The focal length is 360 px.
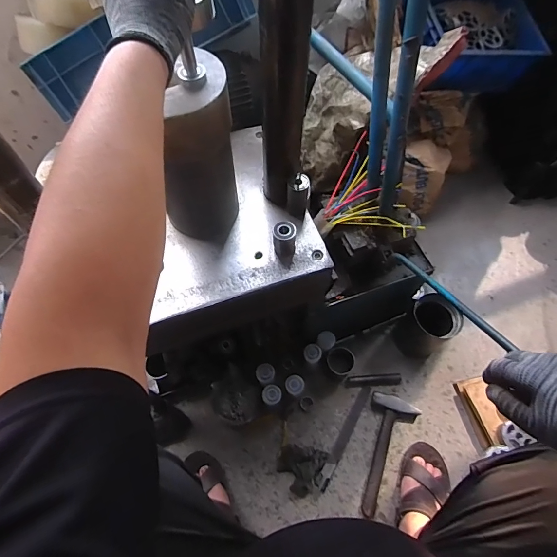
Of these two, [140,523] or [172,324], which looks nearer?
[140,523]

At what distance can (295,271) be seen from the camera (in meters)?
0.62

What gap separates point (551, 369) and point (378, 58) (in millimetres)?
478

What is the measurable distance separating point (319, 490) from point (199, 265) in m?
0.60

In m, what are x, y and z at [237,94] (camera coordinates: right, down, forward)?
(-0.094, -0.420, 0.826)

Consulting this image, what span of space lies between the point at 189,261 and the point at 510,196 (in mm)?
1166

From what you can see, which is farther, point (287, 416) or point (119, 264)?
point (287, 416)

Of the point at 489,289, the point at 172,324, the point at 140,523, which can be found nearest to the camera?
the point at 140,523

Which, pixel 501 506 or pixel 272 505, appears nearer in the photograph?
pixel 501 506

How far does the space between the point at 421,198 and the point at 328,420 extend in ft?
2.38

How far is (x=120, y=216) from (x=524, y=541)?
21.70 inches

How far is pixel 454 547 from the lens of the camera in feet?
1.52

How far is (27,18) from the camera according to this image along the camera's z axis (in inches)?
28.05

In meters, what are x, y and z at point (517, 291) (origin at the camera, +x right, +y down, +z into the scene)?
(0.720, 0.039, 1.091)

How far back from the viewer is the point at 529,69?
107.2cm

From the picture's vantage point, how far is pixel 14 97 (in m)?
0.92

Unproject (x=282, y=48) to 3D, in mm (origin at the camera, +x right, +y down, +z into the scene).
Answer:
(5, -287, 453)

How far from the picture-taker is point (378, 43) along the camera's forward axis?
0.53 m

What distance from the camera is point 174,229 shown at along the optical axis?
25.84 inches

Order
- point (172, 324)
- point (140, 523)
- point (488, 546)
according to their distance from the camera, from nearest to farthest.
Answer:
point (140, 523), point (488, 546), point (172, 324)

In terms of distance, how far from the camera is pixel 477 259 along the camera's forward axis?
1152 mm

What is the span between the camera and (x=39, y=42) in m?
0.74

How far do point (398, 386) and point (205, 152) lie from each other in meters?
0.77
